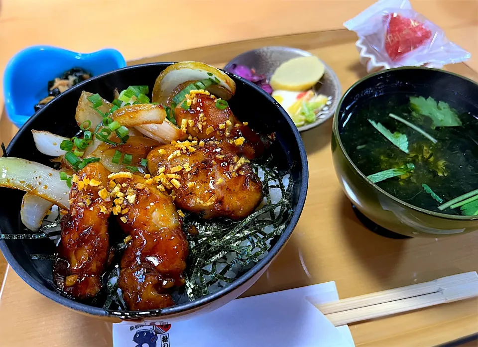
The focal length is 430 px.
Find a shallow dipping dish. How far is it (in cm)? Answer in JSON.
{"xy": [44, 70], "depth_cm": 35.3}
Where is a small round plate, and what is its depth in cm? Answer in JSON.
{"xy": [281, 56], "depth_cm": 36.8}
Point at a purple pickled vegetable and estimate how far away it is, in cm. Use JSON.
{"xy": [251, 76], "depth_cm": 35.6}
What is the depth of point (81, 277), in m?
0.207
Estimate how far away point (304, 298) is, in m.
0.251
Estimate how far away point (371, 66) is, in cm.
36.1
